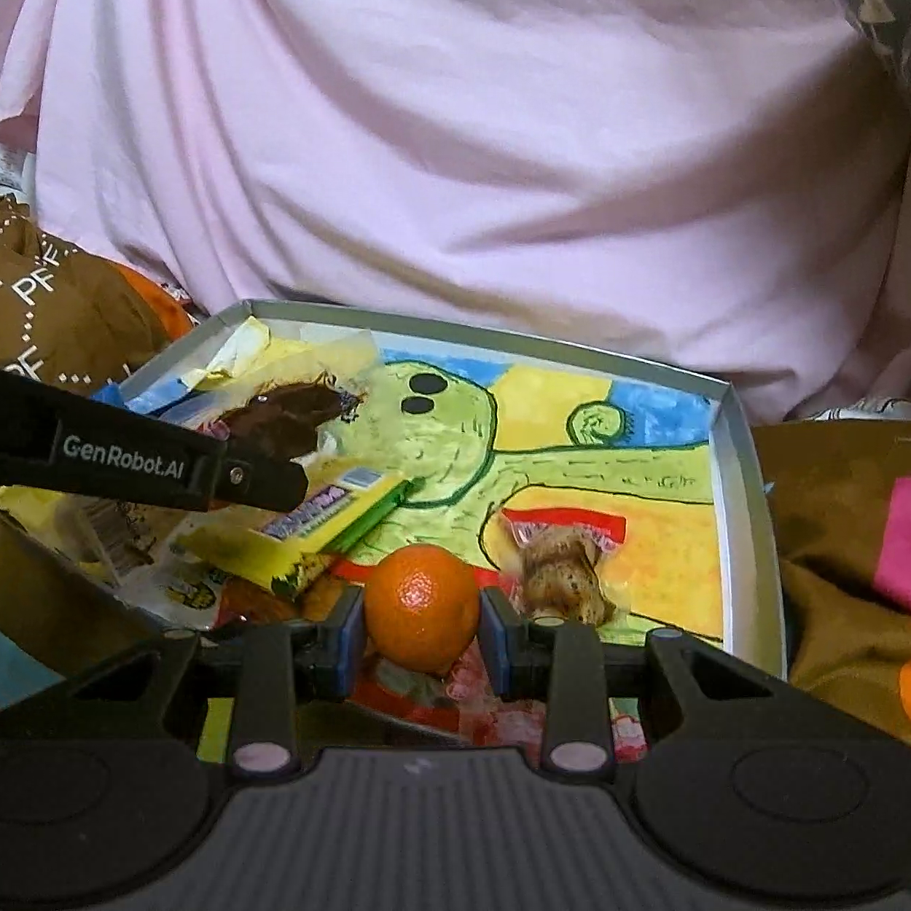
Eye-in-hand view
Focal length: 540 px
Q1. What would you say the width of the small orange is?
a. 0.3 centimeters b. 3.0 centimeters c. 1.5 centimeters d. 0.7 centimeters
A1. b.

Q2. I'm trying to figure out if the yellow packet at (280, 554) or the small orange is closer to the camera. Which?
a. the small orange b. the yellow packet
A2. a.

